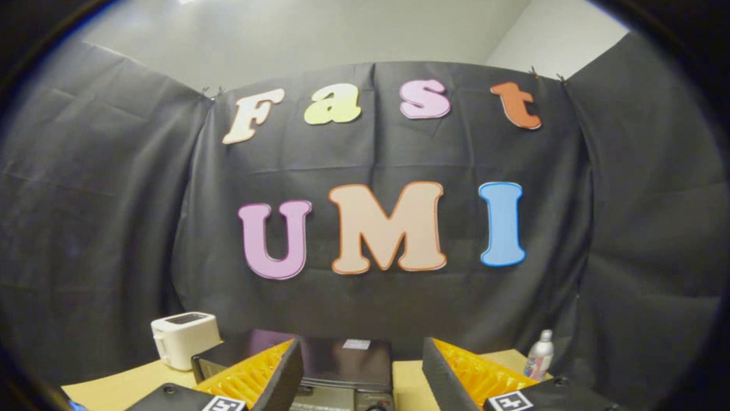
> between the white pop-up toaster at (184, 337) and the oven at (330, 395) which is further from camera
The white pop-up toaster
> How much distance separates the camera from pixel (584, 228)?
~68.4 centimetres
> Work out how far pixel (540, 279) is from the camera's viewpoint.
~67.2 centimetres
> Please report the distance between the lens and pixel (519, 104).
~85.0 centimetres
> Is the distance from the camera to pixel (479, 261) smaller than the distance from the camera to pixel (179, 180)? Reply YES or NO.
YES
> Checking: how far is pixel (359, 148) from my camera right now?
~88.4 centimetres
> please estimate depth for pixel (163, 269)
~75.8 centimetres
